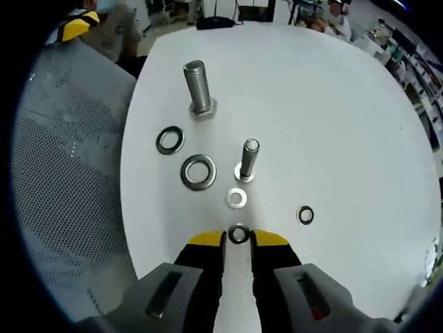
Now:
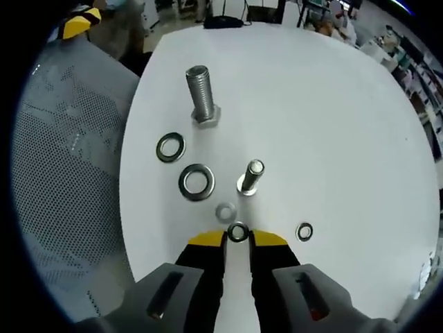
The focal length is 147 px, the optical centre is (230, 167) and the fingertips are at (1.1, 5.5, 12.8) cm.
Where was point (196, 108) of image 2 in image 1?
[194, 101]
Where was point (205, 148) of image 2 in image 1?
[203, 139]
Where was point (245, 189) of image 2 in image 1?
[244, 176]
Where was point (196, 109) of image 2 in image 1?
[194, 102]
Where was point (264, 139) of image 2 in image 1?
[260, 128]
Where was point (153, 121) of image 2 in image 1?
[152, 115]
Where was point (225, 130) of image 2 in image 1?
[223, 122]
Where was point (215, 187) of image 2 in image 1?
[216, 176]
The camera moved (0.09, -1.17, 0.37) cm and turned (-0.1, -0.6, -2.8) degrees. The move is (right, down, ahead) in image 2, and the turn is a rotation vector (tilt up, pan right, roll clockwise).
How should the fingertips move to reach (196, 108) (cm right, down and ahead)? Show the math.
In image 1: (194, 101)
Lens distortion: small
Corrected for the turn = (194, 101) rotated by (0.1, 0.6, 2.8) degrees = (199, 99)
Shift in y = 99 - 108 = -9 px, too small to triangulate
Depth: about 13.7 cm
Right of the camera: about -3.4 cm
Down from the camera: about -5.9 cm
Offset = (right, down, depth) - fingertips = (-3.4, -5.9, 13.7) - (1.1, 5.5, 12.8) = (-4.5, -11.4, 0.9) cm
Between the fingers? no
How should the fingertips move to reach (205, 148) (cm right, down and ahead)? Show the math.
In image 1: (203, 139)
Lens distortion: small
Corrected for the turn = (203, 139) rotated by (0.1, 0.6, 2.8) degrees = (206, 138)
Shift in y = 138 - 148 = -10 px
Pixels from centre = 138 - 167 = -29 px
Depth = (focal length * move down - pixels from centre * move ahead) / shift = (147 * (-1.17) - (-29) * 0.37) / (-10) = (-171.99 - (-10.73)) / (-10) = -161.26 / (-10) = 16.1 cm
Right of the camera = (x - centre x) * depth / focal length = (205 - 230) * 16.1 / 147 = -2.7 cm
Down from the camera = (y - centre y) * depth / focal length = (148 - 167) * 16.1 / 147 = -2.1 cm
Offset = (right, down, depth) - fingertips = (-2.7, -2.1, 16.1) - (1.1, 5.5, 12.8) = (-3.8, -7.6, 3.3) cm
Between the fingers? no
